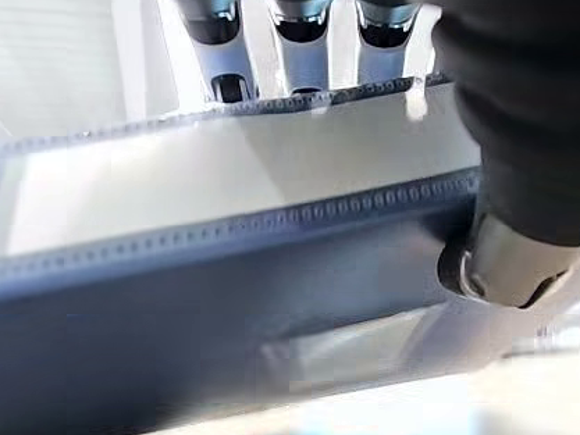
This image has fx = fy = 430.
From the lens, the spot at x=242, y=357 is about 5.2 in away.
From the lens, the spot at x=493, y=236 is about 3.0 in away.
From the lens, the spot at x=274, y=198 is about 3.2 in away.
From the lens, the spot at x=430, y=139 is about 3.3 in away.
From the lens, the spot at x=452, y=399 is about 8.3 in away.
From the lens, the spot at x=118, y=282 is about 3.2 in away.
